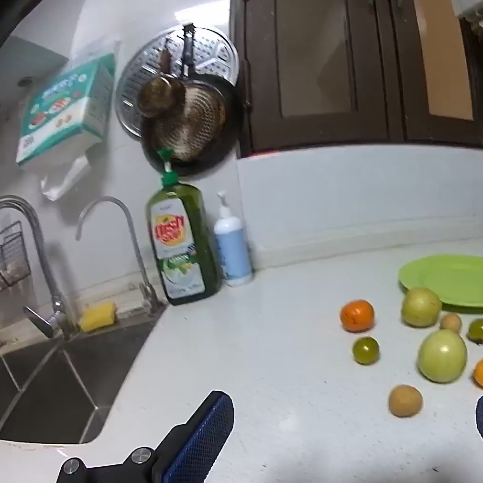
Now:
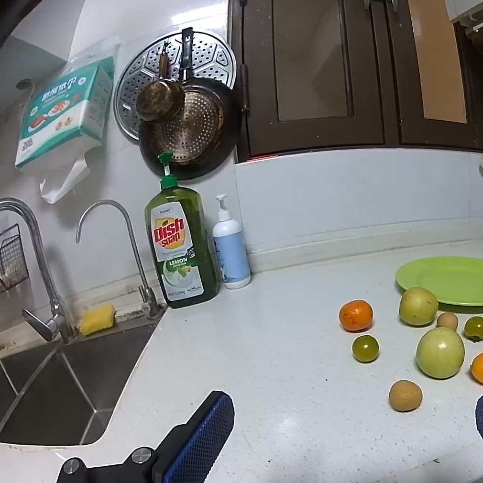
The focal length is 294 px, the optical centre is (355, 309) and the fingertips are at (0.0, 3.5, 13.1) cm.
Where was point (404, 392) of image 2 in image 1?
[404, 397]
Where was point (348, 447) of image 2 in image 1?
[344, 453]
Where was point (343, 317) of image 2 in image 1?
[343, 317]
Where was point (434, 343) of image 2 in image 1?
[436, 346]
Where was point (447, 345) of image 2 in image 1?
[449, 349]
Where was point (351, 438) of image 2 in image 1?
[348, 443]
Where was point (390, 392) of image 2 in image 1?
[390, 396]
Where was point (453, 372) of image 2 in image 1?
[455, 376]
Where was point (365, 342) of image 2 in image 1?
[365, 344]
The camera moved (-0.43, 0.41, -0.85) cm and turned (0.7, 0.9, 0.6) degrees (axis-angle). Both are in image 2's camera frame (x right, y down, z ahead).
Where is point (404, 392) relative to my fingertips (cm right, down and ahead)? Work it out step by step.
In image 1: (404, 397)
Lens distortion: small
Without the rotation = (404, 397) rotated by (-0.7, -0.9, -0.6) degrees = (400, 400)
Shift in y = 400 − 392 = 8 px, too small to triangulate
Estimated depth ≈ 23.6 cm
Right of the camera ≈ 4.1 cm
Down from the camera ≈ 6.9 cm
From the fingertips = (right, down, depth) − fingertips = (4.1, 6.9, 23.6) − (0.0, 3.5, 13.1) = (4.1, 3.4, 10.5) cm
Would the fingertips close on that exact spot? no
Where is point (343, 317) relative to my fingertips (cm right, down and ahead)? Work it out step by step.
In image 1: (343, 317)
Lens distortion: small
Without the rotation = (343, 317) rotated by (-0.7, -0.9, -0.6) degrees = (338, 321)
Shift in x = 338 − 343 = -5 px, too small to triangulate
Estimated depth ≈ 36.1 cm
Right of the camera = (x − centre x) × depth / focal length = (343 − 355) × 36.1 / 294 = -1.5 cm
Down from the camera = (y − centre y) × depth / focal length = (317 − 309) × 36.1 / 294 = 1.0 cm
From the fingertips = (right, down, depth) − fingertips = (-1.5, 1.0, 36.1) − (0.0, 3.5, 13.1) = (-1.5, -2.5, 23.0) cm
Would the fingertips close on that exact spot? no
